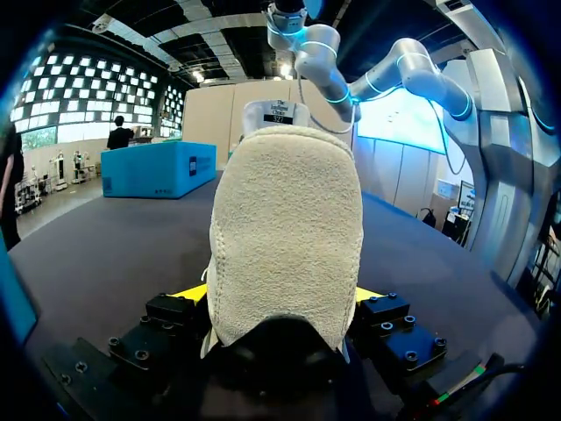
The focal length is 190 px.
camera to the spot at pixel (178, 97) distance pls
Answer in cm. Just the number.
482.8
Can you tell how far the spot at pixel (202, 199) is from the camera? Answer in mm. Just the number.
418
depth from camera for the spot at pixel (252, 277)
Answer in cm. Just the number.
7.1
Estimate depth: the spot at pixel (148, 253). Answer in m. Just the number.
0.184
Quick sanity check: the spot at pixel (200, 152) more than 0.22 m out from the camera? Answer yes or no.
Yes.
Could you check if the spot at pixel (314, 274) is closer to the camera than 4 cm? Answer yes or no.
No.
